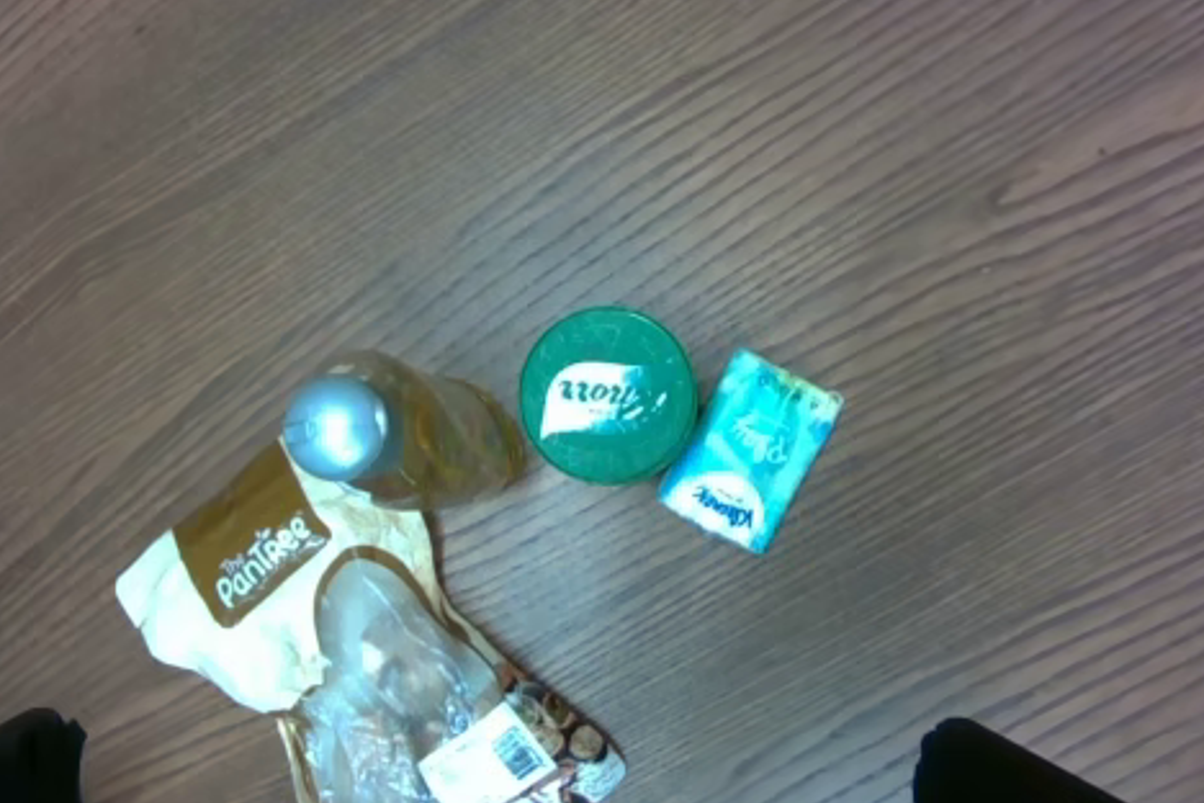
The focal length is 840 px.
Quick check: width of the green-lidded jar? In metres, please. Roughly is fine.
Looks like 0.06 m.
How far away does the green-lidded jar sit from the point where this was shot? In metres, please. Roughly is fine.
Estimated at 0.30 m.
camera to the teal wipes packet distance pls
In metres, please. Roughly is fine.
It's 0.35 m away.
